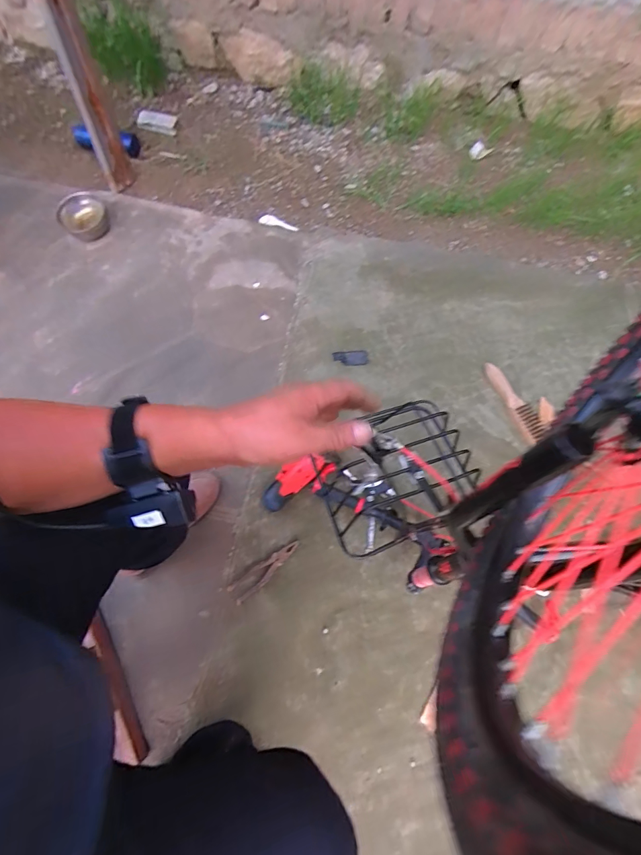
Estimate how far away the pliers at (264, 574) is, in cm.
80.5
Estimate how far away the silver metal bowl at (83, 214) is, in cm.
113.6
